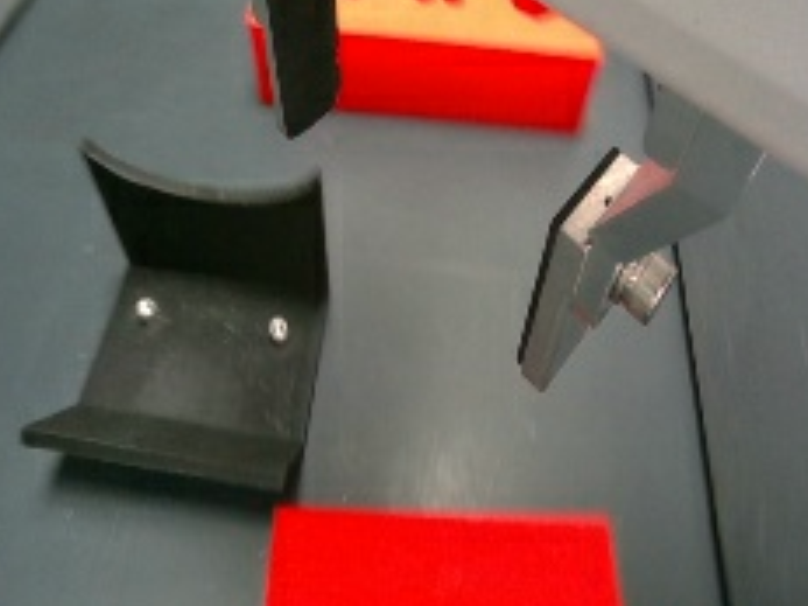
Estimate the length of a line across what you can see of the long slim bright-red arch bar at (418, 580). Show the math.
Physical span ~ 14.8 cm
Opposite edges: (271, 576), (617, 586)
Apparent span = sqrt((617 - 271)**2 + (586 - 576)**2) = 346 px
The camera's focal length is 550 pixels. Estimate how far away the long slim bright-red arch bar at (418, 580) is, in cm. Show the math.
Distance from the camera = focal length * physical span / apparent span = 550 * 14.8 / 346 = 23.5 cm
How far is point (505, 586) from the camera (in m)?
0.231
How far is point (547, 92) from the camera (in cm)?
36.7
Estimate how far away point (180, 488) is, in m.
0.269
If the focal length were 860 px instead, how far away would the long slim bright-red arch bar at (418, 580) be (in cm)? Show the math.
Distance from the camera = focal length * physical span / apparent span = 860 * 14.8 / 346 = 36.8 cm
